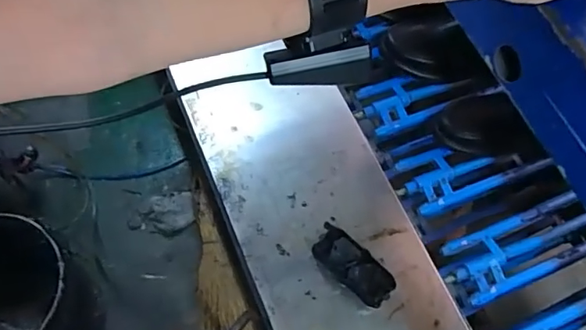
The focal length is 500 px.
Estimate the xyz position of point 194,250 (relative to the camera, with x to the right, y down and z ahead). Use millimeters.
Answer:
(-274, 237, 1385)

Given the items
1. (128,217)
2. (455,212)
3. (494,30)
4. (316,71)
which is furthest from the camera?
(128,217)

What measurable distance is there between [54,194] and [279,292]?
108.4 cm

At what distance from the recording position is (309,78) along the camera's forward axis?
1.105ft

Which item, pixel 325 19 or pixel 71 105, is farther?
pixel 71 105

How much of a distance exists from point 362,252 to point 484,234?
20.5cm

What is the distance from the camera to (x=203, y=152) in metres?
0.728

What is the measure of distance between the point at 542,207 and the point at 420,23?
35.0cm

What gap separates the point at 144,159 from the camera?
149.2 cm

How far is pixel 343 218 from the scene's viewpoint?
27.11 inches

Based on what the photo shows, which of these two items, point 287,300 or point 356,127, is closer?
point 287,300

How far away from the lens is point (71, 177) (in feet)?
4.887

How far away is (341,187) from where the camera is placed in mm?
709

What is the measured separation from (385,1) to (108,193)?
1317 millimetres

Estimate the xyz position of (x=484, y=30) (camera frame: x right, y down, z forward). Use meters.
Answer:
(0.148, -0.105, 0.387)

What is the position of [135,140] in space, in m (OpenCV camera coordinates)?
(-0.502, -0.078, 1.592)

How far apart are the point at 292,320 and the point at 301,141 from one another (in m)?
0.257

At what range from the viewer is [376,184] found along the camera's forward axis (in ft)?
2.331

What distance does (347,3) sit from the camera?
290 mm

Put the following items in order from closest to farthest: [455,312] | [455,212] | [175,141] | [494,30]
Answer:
[494,30] < [455,312] < [455,212] < [175,141]

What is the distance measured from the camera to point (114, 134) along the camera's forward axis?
1.569 m

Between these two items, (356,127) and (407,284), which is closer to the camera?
(407,284)

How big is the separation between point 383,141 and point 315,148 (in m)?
0.308
